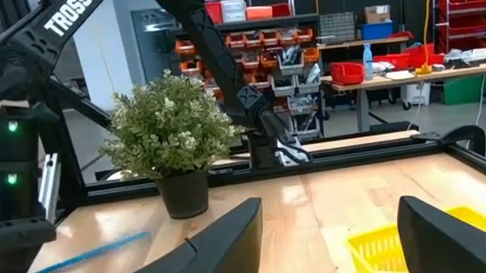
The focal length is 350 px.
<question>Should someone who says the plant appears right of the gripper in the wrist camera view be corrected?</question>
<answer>yes</answer>
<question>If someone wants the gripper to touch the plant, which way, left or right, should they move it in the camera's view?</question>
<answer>left</answer>
